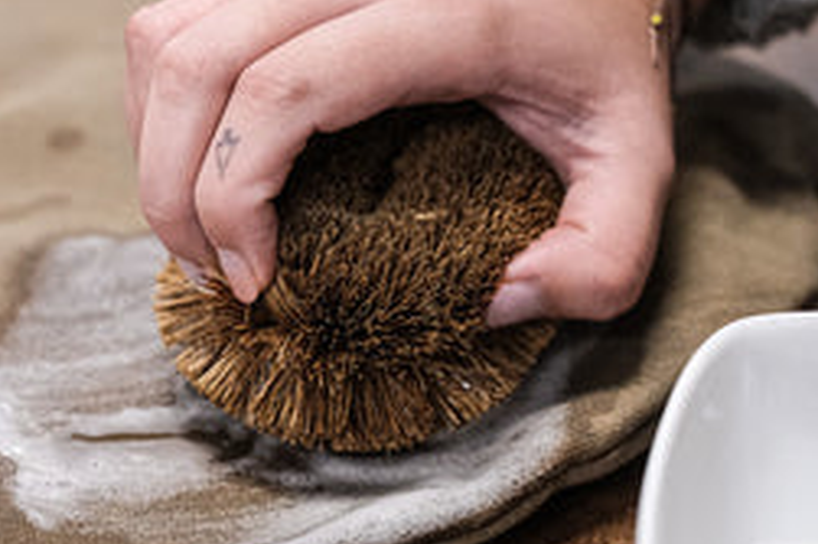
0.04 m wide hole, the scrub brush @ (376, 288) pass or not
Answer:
No
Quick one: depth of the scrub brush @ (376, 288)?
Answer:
About 43.2 cm
